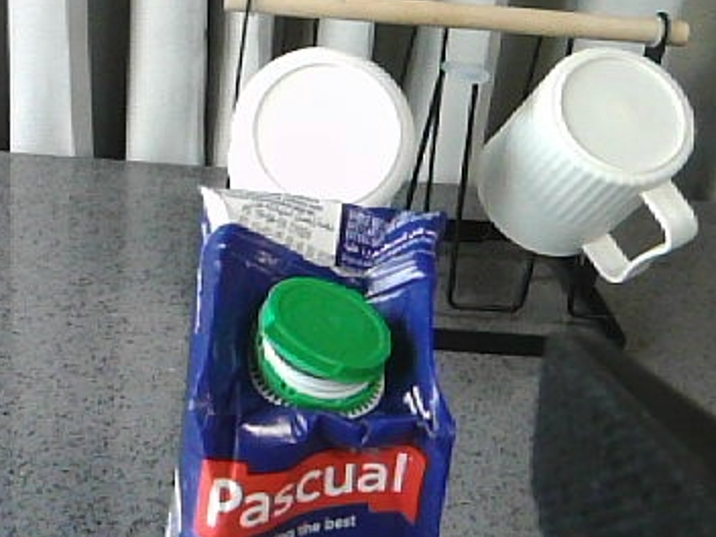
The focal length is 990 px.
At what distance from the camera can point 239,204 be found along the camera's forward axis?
0.808 ft

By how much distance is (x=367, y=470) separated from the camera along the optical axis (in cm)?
22.8

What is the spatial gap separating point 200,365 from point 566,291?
425mm

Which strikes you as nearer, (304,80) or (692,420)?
(692,420)

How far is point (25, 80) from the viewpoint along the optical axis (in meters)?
0.664

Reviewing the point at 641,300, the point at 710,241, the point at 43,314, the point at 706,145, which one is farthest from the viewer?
the point at 706,145

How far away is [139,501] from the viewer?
433mm

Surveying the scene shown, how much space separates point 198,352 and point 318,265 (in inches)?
1.51

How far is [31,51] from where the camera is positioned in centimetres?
65.2

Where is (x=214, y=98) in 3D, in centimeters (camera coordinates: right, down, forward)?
(-9.9, -11.7, 67.9)

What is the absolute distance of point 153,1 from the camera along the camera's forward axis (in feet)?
2.059

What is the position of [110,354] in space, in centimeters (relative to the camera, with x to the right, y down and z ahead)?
(-12.6, 4.4, 51.0)

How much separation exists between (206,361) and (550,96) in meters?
0.302

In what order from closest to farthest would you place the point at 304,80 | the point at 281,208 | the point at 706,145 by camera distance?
1. the point at 281,208
2. the point at 304,80
3. the point at 706,145

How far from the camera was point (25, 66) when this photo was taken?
658 millimetres

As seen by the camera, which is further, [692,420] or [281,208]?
[281,208]

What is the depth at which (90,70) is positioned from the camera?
674mm

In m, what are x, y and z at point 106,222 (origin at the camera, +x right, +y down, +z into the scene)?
(-0.158, -0.028, 0.621)

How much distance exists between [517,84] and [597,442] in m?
0.645

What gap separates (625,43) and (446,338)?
0.651ft

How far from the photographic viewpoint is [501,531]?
44.9cm

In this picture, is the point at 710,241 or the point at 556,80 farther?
the point at 710,241
